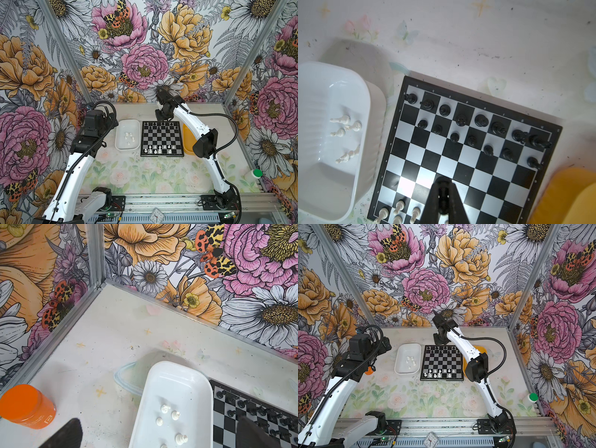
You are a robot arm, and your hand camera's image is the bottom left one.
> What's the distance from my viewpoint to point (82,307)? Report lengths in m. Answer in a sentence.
Along the camera's viewing axis, point (82,307) is 0.550m out.
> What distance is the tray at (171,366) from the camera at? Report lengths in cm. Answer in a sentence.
The tray at (171,366) is at a depth of 40.3cm.
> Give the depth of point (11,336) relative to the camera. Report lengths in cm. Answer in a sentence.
The z-distance from the camera to point (11,336) is 38.1cm.
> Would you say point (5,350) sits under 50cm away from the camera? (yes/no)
yes
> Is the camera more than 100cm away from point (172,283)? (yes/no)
no
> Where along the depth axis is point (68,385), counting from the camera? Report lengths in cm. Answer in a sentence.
The z-distance from the camera to point (68,385) is 39.5cm.
